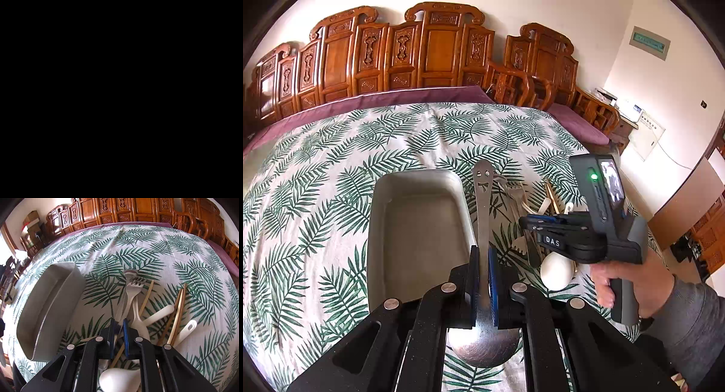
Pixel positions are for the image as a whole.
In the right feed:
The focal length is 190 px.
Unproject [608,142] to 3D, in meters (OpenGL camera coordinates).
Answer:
(0.847, 0.427, -1.002)

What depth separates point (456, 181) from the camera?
254 millimetres

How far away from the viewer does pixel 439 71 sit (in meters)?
0.93

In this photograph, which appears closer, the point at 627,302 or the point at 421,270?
the point at 627,302

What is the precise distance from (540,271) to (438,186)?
0.20m

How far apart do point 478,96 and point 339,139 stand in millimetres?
827

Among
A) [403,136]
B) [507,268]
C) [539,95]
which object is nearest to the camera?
[507,268]

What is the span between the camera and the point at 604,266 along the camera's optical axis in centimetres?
13.2

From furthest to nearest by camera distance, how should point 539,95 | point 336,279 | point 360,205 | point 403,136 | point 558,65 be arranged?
point 558,65 > point 539,95 > point 403,136 > point 360,205 > point 336,279

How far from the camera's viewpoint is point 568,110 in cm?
116.9

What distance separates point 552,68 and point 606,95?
2.188ft

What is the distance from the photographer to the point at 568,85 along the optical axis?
3.988ft

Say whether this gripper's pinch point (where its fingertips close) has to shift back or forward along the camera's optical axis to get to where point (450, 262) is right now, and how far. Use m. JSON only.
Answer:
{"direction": "forward", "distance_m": 0.097}

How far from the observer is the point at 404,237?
233mm

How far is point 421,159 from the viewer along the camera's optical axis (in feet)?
1.12

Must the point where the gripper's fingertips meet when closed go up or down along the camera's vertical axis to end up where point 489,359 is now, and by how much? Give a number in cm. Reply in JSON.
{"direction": "down", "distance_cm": 5.8}

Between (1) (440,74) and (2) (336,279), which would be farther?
(1) (440,74)

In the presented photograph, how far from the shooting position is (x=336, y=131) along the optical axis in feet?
1.18

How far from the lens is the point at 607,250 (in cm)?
12.8

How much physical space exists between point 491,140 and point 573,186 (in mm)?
222

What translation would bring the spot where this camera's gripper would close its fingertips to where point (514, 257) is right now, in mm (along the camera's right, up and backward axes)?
(43, -39, -121)

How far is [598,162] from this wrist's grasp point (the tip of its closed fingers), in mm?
120

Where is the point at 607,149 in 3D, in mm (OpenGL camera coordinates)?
(889, 403, -1071)

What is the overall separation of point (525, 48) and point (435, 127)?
115.9 cm

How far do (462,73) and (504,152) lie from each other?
0.94 metres

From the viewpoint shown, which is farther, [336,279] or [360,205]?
[360,205]

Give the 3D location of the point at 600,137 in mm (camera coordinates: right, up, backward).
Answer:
(768, 441, -980)
